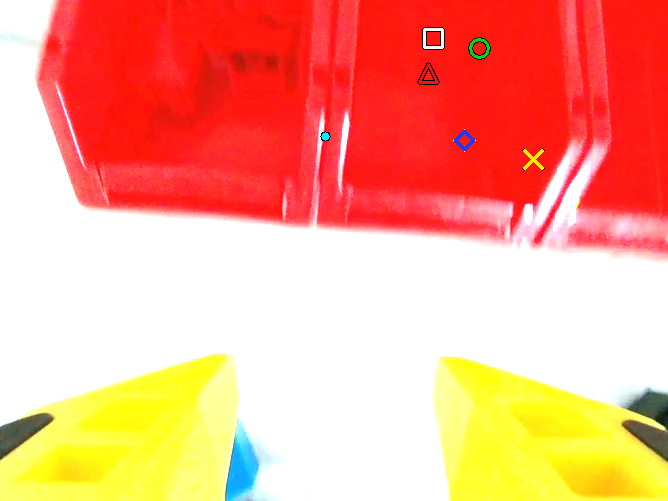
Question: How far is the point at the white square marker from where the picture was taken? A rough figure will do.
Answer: 28cm

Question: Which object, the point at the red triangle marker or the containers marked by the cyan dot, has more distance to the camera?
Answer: the point at the red triangle marker

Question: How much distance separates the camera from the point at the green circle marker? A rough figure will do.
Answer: 28cm

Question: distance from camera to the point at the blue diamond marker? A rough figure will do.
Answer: 27cm

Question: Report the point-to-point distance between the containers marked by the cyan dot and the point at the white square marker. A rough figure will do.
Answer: 15cm

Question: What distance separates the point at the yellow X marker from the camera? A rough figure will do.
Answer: 22cm

